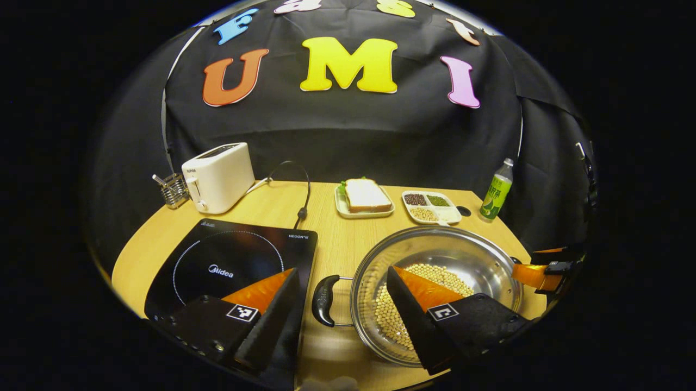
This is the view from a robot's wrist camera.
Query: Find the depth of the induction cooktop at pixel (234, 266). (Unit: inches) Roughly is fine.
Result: Around 8 inches
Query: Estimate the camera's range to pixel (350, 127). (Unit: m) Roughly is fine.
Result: Around 0.54 metres
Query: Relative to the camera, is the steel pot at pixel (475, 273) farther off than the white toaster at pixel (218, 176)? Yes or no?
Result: No
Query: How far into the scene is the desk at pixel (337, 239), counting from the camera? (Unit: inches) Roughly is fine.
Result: Around 13 inches
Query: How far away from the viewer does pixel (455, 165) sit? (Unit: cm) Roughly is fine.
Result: Around 60 centimetres
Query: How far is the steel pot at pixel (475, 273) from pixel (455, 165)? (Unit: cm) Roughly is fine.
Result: Around 54 centimetres
